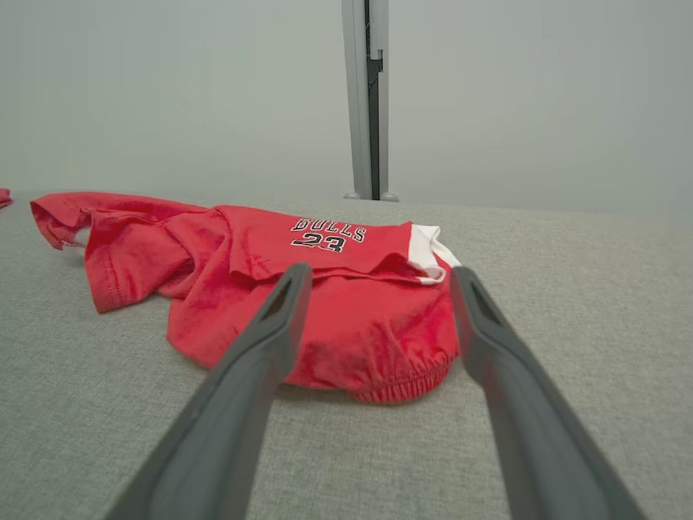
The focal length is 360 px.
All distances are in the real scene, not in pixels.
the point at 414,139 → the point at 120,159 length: 63.6 cm
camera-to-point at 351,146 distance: 66.9 cm
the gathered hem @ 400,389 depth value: 17.3 cm
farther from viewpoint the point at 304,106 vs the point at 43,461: the point at 304,106
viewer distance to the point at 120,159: 80.6 cm
